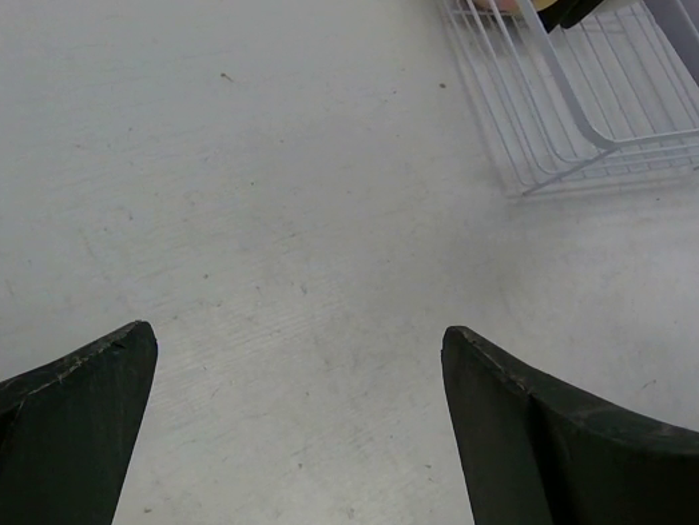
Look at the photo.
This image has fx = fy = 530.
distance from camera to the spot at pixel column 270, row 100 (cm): 41.7
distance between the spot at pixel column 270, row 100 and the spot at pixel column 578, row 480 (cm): 39.0
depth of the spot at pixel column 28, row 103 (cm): 33.8
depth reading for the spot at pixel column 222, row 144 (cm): 38.7
